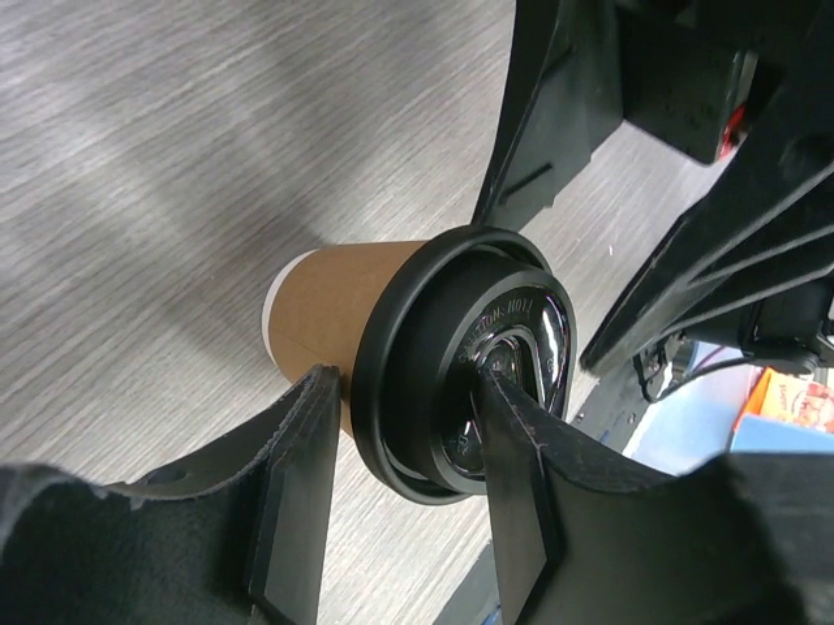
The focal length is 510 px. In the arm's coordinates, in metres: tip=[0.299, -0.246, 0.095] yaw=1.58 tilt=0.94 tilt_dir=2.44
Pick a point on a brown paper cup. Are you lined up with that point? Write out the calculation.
Brown paper cup: pixel (322, 298)
Spot straight below the gripper: (406, 377)
Gap right in the image ≈ -0.007 m
Gap up in the image ≈ 0.020 m
Image right, in the arm's axes = (cos(yaw), sin(yaw)) = (cos(1.58), sin(1.58)) = (-0.009, 1.000)
Image up, in the arm's axes = (-sin(yaw), cos(yaw)) = (-1.000, -0.009)
Move = gap right * image right + gap up * image up = -0.007 * (-0.009, 1.000) + 0.020 * (-1.000, -0.009) = (-0.020, -0.007) m
Target = tip + move = (0.299, -0.246) + (-0.020, -0.007) = (0.279, -0.253) m
Length of the move = sqrt((-0.020)^2 + (-0.007)^2) = 0.021 m
Lined up (within 0.02 m)? 0.021 >= 0.02, so no
